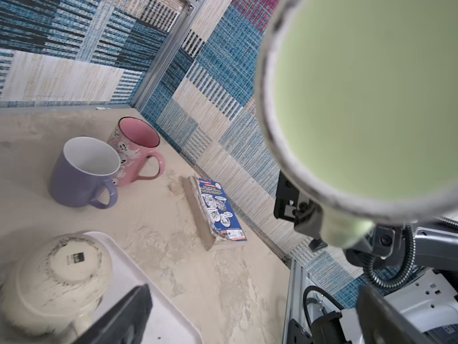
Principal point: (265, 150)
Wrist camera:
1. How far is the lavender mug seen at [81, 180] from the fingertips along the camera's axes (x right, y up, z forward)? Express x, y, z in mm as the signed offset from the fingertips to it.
(-275, 1, 258)
